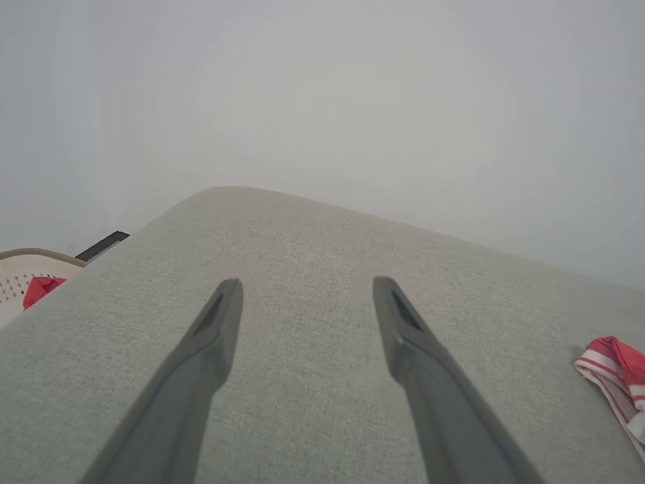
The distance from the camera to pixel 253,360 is 23.7 centimetres.
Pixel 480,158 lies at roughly 61.1 centimetres from the camera.
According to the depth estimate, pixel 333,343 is 25.9 centimetres from the camera.
